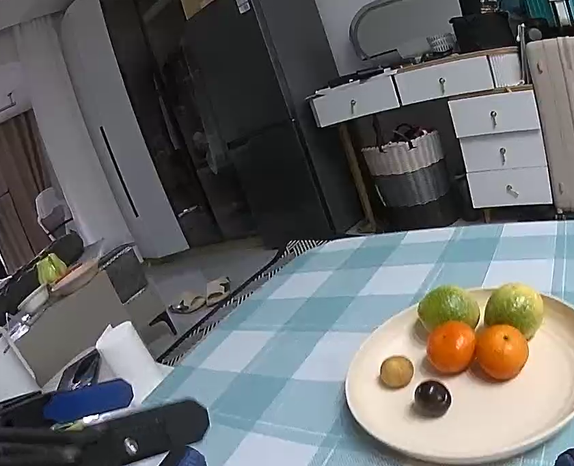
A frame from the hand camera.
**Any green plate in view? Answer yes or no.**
no

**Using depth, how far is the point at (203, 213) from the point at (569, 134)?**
2.58 m

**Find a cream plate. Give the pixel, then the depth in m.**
(559, 406), 0.22 m

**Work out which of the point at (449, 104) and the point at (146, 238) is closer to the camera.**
the point at (449, 104)

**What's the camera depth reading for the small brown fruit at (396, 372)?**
0.30 m

